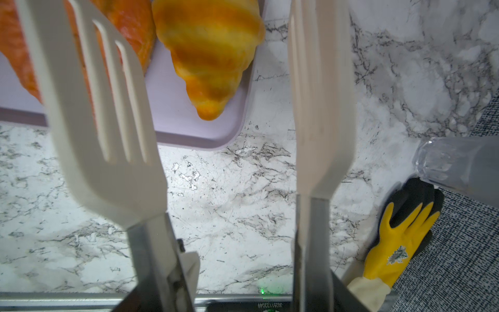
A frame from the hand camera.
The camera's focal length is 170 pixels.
Question: Which is nearer the gripper: the croissant at (x=213, y=54), or the yellow glove at (x=392, y=243)?
Answer: the croissant

